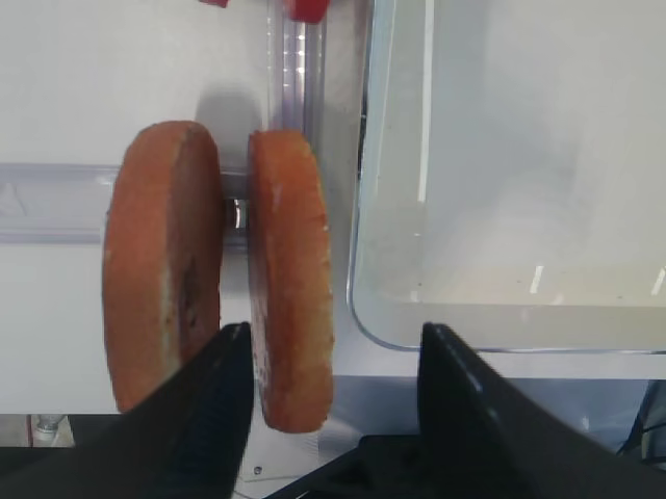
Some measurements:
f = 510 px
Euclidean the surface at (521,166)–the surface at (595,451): 16.9 centimeters.
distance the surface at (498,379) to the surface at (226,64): 15.6 centimeters.
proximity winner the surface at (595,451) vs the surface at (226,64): The surface at (595,451).
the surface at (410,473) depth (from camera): 47.3 centimeters.
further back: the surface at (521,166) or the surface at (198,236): The surface at (521,166).
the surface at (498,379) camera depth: 9.1 centimeters.
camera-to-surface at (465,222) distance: 23.0 centimeters.
